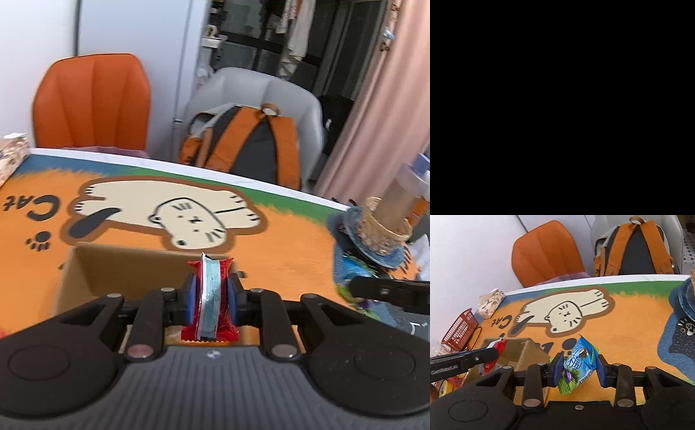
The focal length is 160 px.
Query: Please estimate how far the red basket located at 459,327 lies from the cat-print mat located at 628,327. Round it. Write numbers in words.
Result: Sixty-six centimetres.
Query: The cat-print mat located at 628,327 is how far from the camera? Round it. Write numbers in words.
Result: Thirty-one centimetres.
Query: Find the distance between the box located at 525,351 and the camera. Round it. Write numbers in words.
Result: Twenty-six centimetres.
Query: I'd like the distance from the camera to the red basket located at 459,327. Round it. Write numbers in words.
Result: Sixty centimetres.
